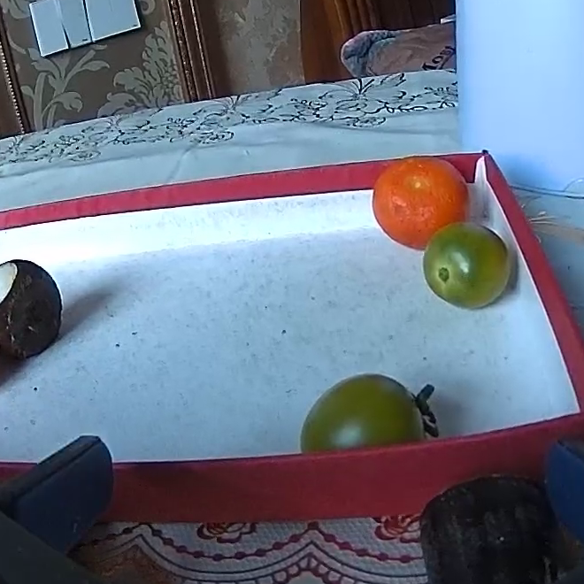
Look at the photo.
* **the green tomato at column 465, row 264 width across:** 4 centimeters
